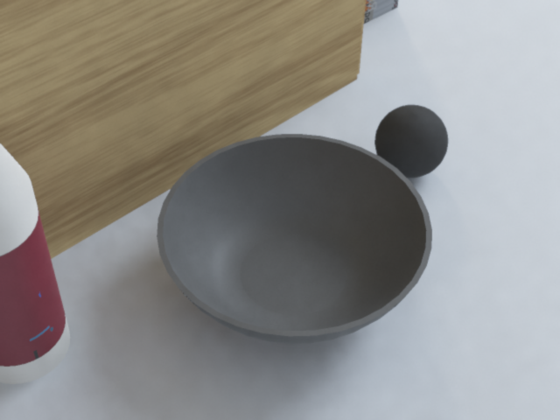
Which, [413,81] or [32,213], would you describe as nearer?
[32,213]

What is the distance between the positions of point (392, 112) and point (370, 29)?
0.463 ft

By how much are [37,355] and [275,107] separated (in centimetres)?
21.7

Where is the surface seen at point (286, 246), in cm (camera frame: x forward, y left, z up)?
(50.8, -0.4, -2.0)

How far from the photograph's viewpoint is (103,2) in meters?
0.432

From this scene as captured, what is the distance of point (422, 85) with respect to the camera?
614 mm

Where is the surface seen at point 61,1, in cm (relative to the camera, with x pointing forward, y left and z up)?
(41.5, 9.8, 9.3)

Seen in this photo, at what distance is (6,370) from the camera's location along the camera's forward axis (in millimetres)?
442

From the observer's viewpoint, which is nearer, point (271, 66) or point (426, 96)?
point (271, 66)

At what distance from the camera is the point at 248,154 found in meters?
0.513

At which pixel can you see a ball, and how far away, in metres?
[412,140], 0.522 metres

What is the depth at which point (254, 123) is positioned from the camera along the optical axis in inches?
22.26

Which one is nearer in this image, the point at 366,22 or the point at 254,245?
the point at 254,245

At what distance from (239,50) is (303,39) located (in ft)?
0.171

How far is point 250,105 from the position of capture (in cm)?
55.3

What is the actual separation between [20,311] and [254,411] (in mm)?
118

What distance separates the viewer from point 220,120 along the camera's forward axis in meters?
0.540

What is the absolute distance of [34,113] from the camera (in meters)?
0.440
